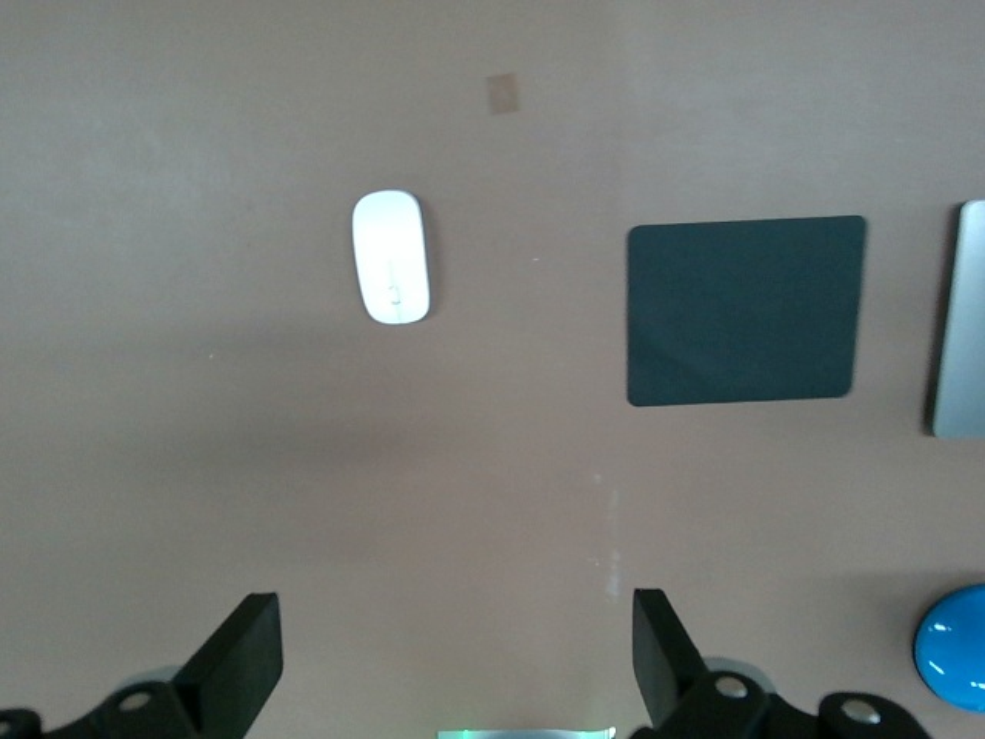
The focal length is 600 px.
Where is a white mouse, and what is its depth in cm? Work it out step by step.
Position in the image: (388, 224)
Endpoints: (384, 191), (396, 323)
Span in the image = √((396 - 384)² + (323 - 191)²) = 133 px
True span ≈ 11.3 cm
Distance = focal length × true span / span in the image = 600 × 11.3 / 133 = 51.0 cm
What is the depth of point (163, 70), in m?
0.484
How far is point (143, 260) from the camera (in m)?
0.526
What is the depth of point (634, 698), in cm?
64.1
